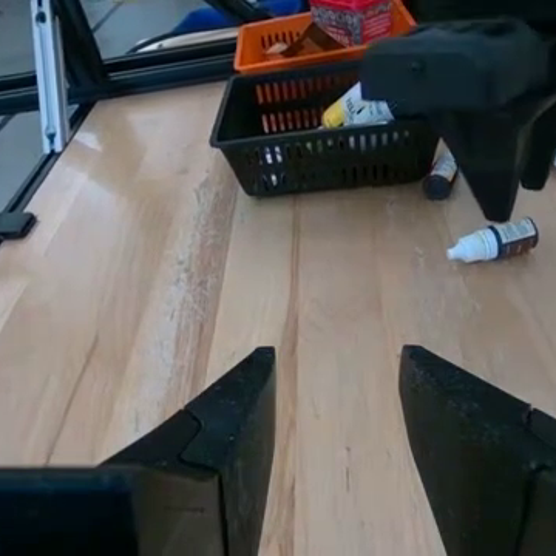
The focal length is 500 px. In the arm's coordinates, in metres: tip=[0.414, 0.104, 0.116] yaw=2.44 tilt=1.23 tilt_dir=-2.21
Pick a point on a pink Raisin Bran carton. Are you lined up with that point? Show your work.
Pink Raisin Bran carton: pixel (359, 30)
Where the gripper would land, going straight down: below the image
Error right in the image ≈ 0.041 m
Error up in the image ≈ 0.373 m
Image right, in the arm's axes = (cos(yaw), sin(yaw)) = (cos(2.44), sin(2.44)) = (-0.764, 0.645)
Image up, in the arm's axes = (-sin(yaw), cos(yaw)) = (-0.645, -0.764)
Move = error right × image right + error up × image up = 0.041 × (-0.764, 0.645) + 0.373 × (-0.645, -0.764) = (-0.272, -0.259) m
New position = tip + move = (0.414, 0.104) + (-0.272, -0.259) = (0.142, -0.155) m
Length of the move = √((-0.272)² + (-0.259)²) = 0.376 m
Lined up (within 0.02 m)? 0.376 ≥ 0.02, so no
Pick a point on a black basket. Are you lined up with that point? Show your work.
Black basket: pixel (291, 156)
Where the gripper would land, going straight down: below the image
Error right in the image ≈ -0.022 m
Error up in the image ≈ 0.238 m
Image right, in the arm's axes = (cos(yaw), sin(yaw)) = (cos(2.44), sin(2.44)) = (-0.764, 0.645)
Image up, in the arm's axes = (-sin(yaw), cos(yaw)) = (-0.645, -0.764)
Move = error right × image right + error up × image up = -0.022 × (-0.764, 0.645) + 0.238 × (-0.645, -0.764) = (-0.137, -0.196) m
New position = tip + move = (0.414, 0.104) + (-0.137, -0.196) = (0.277, -0.092) m
Length of the move = √((-0.137)² + (-0.196)²) = 0.239 m
Lined up (within 0.02 m)? 0.239 ≥ 0.02, so no
